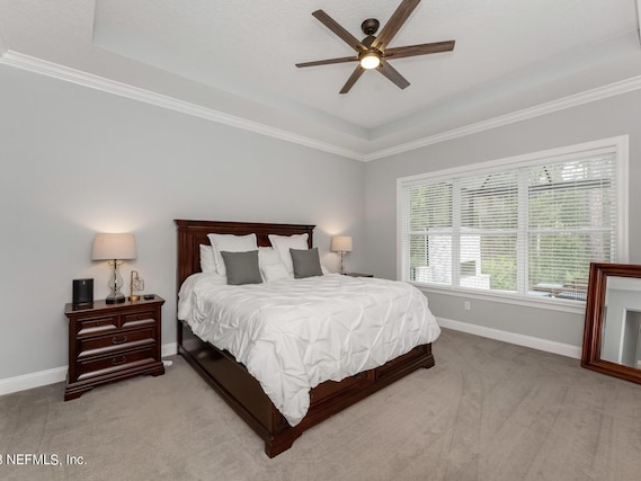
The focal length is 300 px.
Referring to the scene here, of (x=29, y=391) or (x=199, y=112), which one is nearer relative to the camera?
(x=29, y=391)

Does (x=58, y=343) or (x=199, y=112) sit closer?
(x=58, y=343)

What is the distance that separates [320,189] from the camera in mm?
4820

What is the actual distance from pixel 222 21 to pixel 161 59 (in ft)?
2.52

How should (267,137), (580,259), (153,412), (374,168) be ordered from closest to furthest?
(153,412), (580,259), (267,137), (374,168)

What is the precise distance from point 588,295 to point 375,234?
294 centimetres

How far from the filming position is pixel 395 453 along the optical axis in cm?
177

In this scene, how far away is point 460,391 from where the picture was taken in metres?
2.48

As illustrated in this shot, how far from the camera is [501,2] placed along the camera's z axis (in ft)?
7.26

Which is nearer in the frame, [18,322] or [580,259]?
[18,322]

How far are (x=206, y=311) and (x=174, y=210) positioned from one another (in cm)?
138

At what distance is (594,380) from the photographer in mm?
2665

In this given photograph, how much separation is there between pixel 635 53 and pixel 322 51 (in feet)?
8.54

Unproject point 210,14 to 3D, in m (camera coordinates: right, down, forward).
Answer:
(-0.84, -1.73, 2.31)

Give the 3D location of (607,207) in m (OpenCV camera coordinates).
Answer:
(2.95, -0.34, 3.09)

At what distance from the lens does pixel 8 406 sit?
2261 millimetres

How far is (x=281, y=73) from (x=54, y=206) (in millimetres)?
2458

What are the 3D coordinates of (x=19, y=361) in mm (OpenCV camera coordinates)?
(-2510, 1006, 2539)

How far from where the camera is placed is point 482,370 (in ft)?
9.47

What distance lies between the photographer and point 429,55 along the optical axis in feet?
9.40

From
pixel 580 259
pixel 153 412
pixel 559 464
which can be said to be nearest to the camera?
pixel 559 464

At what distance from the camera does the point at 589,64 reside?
2.68 metres

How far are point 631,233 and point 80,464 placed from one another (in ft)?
15.4
